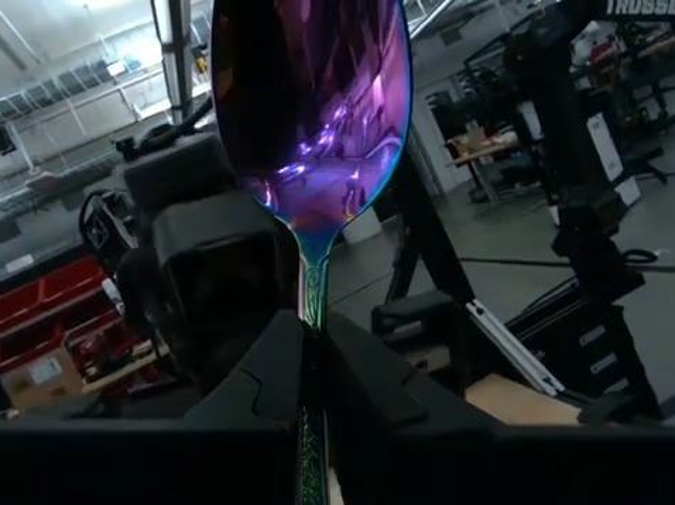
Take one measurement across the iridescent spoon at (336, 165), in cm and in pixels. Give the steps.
Actual size ≈ 3.6 cm
Edge pixels: (233, 165), (394, 165)
Size in pixels = 394 - 233 = 161 px
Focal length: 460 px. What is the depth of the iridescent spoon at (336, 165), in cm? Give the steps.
Depth = focal length × actual size / size in pixels = 460 × 3.6 / 161 = 10.3 cm
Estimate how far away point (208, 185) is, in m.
0.233
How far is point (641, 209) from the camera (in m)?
3.464
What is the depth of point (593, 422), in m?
0.464
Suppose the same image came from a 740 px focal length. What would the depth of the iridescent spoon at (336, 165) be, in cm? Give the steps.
Depth = focal length × actual size / size in pixels = 740 × 3.6 / 161 = 16.5 cm
